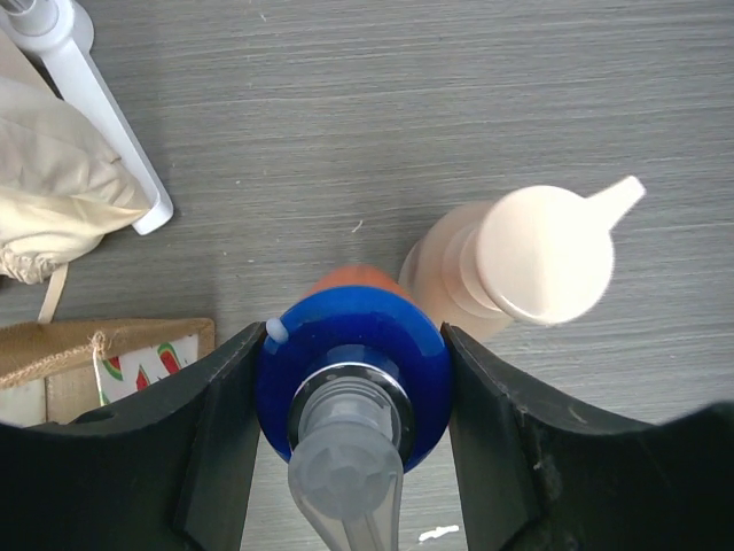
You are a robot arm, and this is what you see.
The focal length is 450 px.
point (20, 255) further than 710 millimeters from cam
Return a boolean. false
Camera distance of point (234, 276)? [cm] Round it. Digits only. 35
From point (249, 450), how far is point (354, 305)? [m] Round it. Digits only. 0.05
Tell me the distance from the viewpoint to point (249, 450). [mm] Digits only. 119
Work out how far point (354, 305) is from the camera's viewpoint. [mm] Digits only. 121
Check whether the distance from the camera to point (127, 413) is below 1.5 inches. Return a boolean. false
